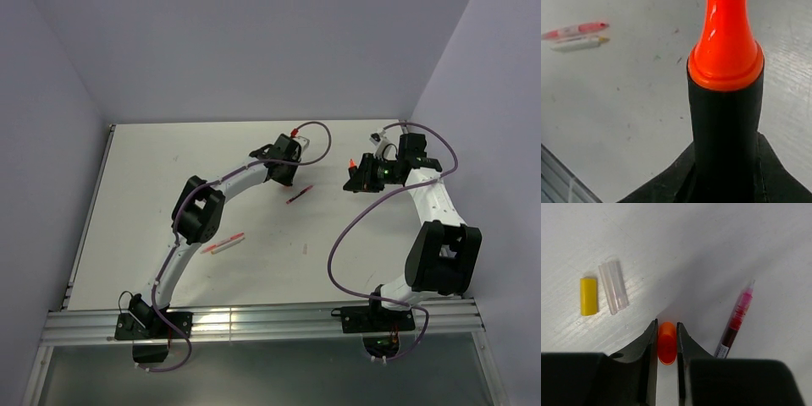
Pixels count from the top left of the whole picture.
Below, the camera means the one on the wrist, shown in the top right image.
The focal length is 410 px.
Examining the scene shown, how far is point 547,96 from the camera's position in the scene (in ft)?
1.951

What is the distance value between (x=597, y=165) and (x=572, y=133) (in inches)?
2.45

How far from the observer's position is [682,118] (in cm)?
39.8

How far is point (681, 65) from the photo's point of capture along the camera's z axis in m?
0.387

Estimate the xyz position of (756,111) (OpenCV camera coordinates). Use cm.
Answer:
(1.8, 0.2, 9.1)

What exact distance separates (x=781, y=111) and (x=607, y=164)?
0.876 ft

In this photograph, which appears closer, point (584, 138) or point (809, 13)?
point (809, 13)

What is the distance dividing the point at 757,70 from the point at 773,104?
0.240 metres

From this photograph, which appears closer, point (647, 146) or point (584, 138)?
point (647, 146)

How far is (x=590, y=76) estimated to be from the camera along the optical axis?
0.506 metres

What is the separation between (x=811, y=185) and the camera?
0.303 m

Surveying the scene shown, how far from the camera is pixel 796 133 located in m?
0.305

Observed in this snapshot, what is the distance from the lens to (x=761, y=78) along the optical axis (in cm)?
8.7

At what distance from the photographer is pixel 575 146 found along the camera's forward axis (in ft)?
1.844

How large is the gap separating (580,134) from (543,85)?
99mm

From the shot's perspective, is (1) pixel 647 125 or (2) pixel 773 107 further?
(1) pixel 647 125

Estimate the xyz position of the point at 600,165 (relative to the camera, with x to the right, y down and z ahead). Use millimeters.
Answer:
(-91, 79, 526)

